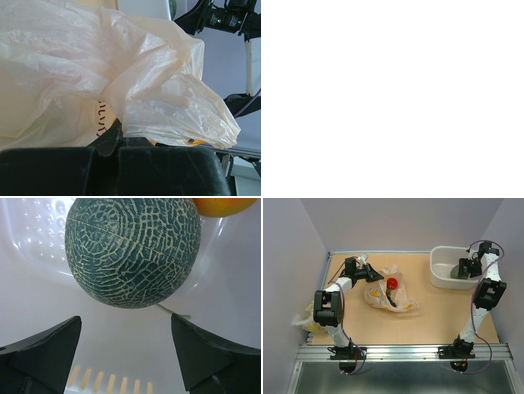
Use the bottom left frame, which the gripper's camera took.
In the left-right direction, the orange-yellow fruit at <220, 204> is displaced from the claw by 3in to the right.
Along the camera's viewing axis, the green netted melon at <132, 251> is 4in out.
